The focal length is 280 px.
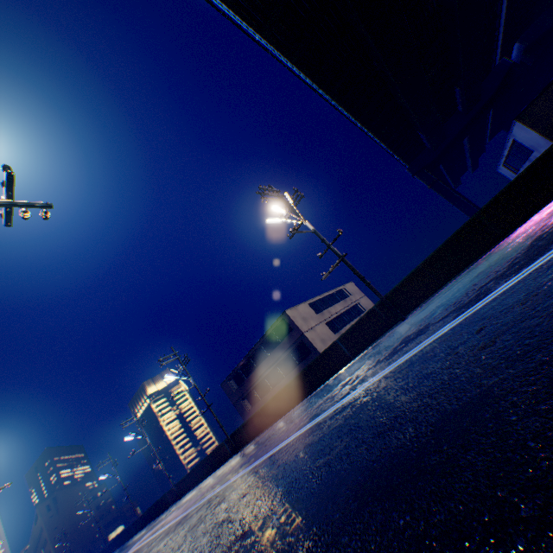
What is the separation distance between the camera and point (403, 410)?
312cm

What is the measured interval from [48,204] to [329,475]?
20.0 feet

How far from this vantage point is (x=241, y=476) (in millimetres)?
8359

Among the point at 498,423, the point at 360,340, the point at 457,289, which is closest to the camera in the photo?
the point at 498,423

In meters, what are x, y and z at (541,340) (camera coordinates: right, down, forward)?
(2.10, 0.51, 2.19)

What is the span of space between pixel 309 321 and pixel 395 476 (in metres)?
28.5

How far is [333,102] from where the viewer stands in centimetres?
2139

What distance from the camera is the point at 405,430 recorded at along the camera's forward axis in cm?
263

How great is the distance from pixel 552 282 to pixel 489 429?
232 cm

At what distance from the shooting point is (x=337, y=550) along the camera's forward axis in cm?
185

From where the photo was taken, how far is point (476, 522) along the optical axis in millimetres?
1268

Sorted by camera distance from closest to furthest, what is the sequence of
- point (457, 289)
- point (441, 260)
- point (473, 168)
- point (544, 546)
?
1. point (544, 546)
2. point (457, 289)
3. point (441, 260)
4. point (473, 168)

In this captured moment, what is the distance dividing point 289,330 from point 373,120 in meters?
22.4

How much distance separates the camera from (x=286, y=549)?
7.80 feet

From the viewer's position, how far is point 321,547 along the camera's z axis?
2016 mm

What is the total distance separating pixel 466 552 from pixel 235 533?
3.89 m

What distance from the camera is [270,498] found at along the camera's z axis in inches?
161

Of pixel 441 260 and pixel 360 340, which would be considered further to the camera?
pixel 360 340

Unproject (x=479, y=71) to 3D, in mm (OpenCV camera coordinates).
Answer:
(21699, -21883, 29484)

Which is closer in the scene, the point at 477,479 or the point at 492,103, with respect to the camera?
the point at 477,479

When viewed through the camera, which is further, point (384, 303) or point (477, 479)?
point (384, 303)

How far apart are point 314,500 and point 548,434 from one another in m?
2.28

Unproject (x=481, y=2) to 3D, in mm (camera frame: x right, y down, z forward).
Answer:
(15145, -20247, 20406)
